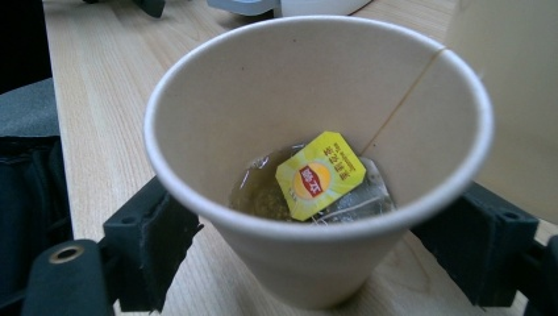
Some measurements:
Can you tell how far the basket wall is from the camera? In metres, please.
Not visible
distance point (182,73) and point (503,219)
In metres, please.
0.081 metres
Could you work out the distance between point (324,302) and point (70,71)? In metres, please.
0.276 metres
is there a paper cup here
Yes
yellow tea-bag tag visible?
Yes
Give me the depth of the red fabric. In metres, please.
No red fabric in this image
